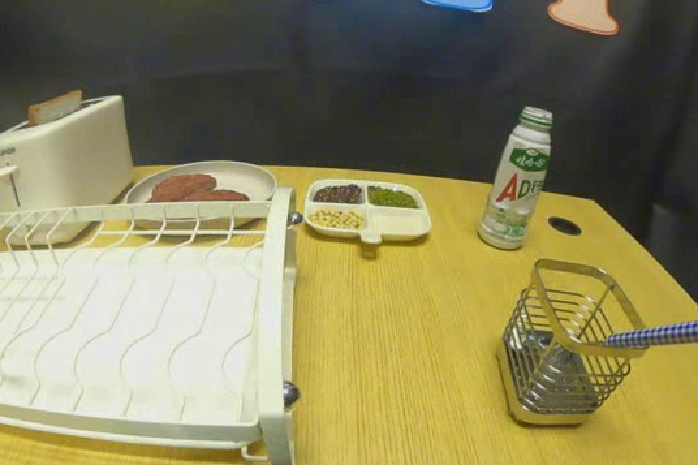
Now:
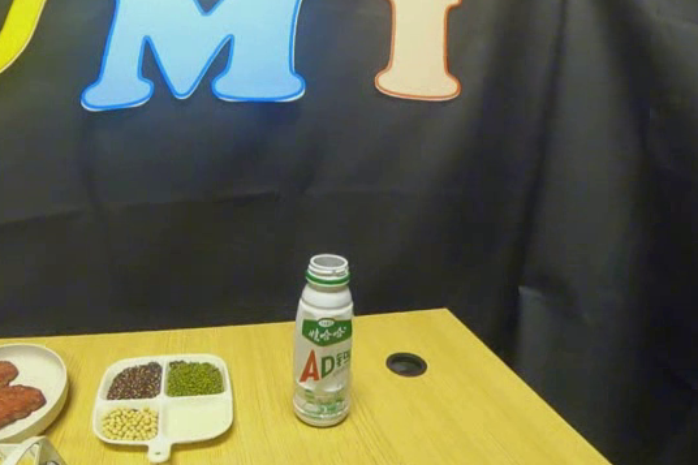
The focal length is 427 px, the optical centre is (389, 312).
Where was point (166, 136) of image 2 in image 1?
[371, 22]
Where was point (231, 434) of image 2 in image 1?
[427, 238]
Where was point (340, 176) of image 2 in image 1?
[518, 78]
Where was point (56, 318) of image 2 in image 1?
[242, 160]
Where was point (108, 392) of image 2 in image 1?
[315, 198]
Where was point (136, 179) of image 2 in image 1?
[342, 52]
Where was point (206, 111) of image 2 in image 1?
[408, 9]
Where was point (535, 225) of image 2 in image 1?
[674, 154]
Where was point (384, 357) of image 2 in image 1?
[546, 217]
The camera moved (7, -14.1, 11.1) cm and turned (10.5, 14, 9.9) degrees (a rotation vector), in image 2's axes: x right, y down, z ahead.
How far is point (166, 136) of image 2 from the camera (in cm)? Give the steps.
Same point in image 1: (371, 22)
Lens distortion: too large to triangulate
Estimated depth ≈ 53.9 cm
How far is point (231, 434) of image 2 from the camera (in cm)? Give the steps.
Same point in image 1: (427, 238)
Lens distortion: too large to triangulate
Estimated depth ≈ 39.1 cm
